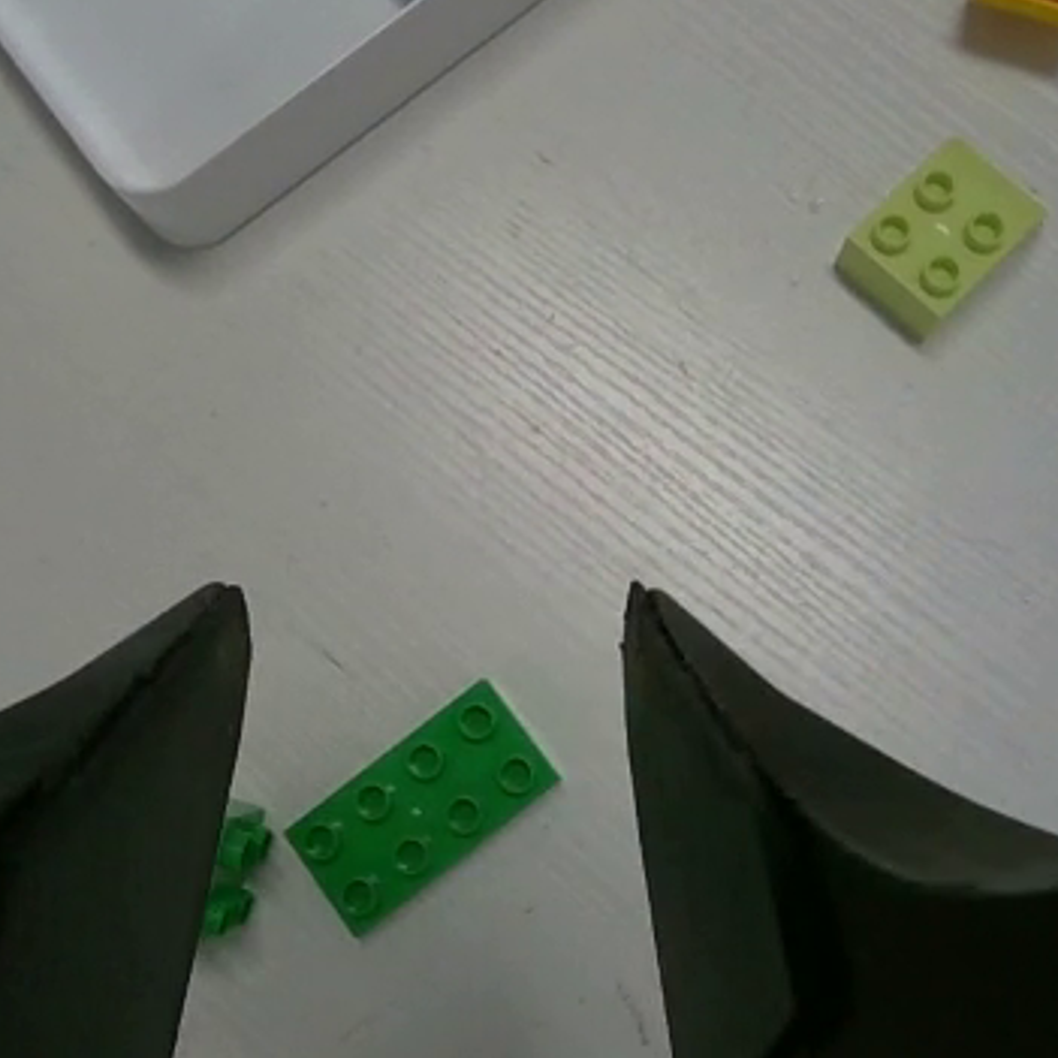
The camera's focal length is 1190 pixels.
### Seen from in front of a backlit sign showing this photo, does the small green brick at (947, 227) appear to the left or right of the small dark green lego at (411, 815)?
right

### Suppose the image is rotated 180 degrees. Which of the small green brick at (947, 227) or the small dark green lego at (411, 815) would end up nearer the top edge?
the small dark green lego

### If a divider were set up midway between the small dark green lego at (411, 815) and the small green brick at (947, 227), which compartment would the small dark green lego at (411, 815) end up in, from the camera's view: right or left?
left

